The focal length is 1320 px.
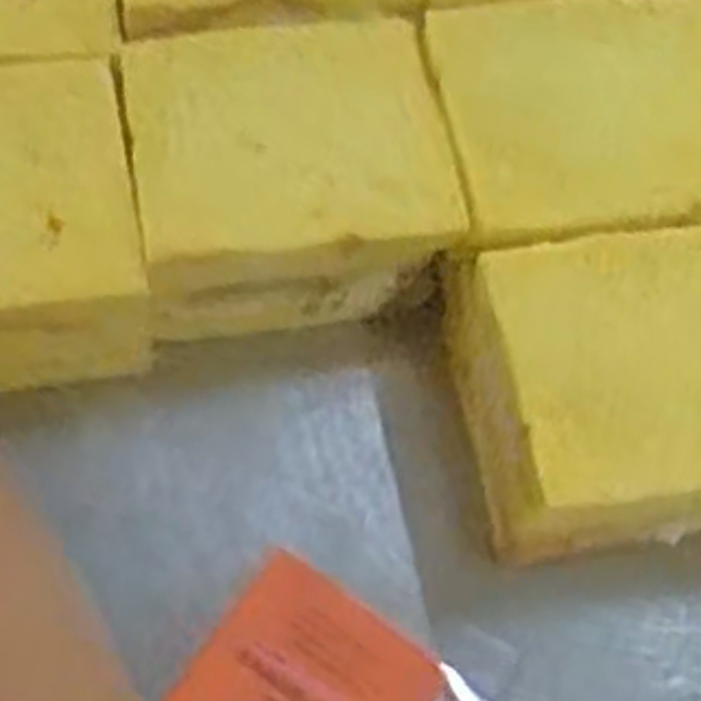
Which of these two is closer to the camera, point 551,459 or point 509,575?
point 551,459

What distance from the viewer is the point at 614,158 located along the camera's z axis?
43.2cm

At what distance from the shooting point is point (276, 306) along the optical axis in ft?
1.467

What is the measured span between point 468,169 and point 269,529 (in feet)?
0.437

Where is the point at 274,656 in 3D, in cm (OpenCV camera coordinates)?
(-2.3, 9.3, 39.9)

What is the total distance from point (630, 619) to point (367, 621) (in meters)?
0.093

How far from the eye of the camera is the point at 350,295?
44.7 cm

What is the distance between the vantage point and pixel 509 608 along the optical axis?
1.448 feet

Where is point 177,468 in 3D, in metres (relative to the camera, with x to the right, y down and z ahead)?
(-0.058, 0.039, 0.436)

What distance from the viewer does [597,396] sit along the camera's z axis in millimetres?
400

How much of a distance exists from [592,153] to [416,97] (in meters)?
0.060

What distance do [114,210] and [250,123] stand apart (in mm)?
53

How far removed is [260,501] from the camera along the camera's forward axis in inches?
17.09

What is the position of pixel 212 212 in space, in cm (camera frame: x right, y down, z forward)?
(-4.2, -4.2, 40.2)

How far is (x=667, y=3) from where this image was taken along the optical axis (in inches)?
18.14

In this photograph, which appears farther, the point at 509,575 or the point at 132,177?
the point at 509,575

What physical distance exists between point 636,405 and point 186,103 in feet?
0.555

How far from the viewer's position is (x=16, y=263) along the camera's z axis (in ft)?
1.278

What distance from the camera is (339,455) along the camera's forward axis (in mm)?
446

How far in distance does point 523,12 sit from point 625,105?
0.048 m

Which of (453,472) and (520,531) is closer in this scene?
(520,531)
